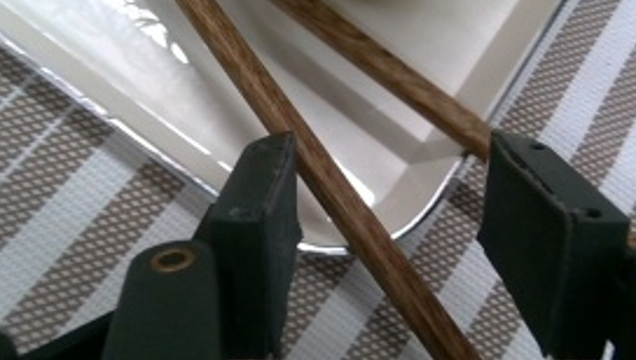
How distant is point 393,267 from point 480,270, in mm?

50 millimeters

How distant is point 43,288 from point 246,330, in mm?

71 millimeters

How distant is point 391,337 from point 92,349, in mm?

78 millimeters

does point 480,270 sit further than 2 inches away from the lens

Yes

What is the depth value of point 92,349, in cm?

6.8 centimeters

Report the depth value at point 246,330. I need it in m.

0.076 meters

